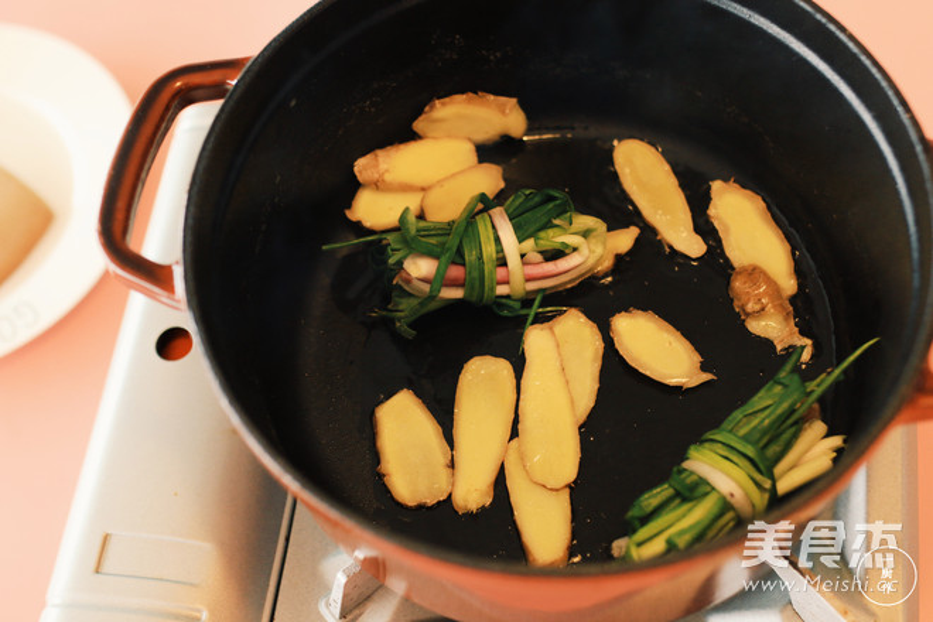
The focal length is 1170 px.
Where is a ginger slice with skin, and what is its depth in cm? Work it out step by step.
Position in the image: (547, 413)
Edges: (537, 324), (554, 488)
Size in pixels = sqrt((554 - 537)^2 + (488 - 324)^2) = 165 px
True size: about 5.8 cm
Distance from the camera = focal length * true size / size in pixels = 1170 * 5.8 / 165 = 41.1 cm
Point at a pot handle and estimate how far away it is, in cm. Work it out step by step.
Position in the image: (140, 166)
Edges: (120, 279), (185, 67)
Size in pixels = sqrt((185 - 120)^2 + (279 - 67)^2) = 222 px
True size: about 7.2 cm
Distance from the camera = focal length * true size / size in pixels = 1170 * 7.2 / 222 = 37.9 cm
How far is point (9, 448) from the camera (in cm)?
47.1
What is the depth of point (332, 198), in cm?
46.5
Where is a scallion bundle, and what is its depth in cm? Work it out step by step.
Position in the image: (486, 255)
Edges: (325, 249), (605, 232)
Size in pixels = sqrt((605 - 325)^2 + (249 - 232)^2) = 281 px
True size: about 10.4 cm
Distance from the camera = focal length * true size / size in pixels = 1170 * 10.4 / 281 = 43.3 cm
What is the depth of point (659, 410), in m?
0.41
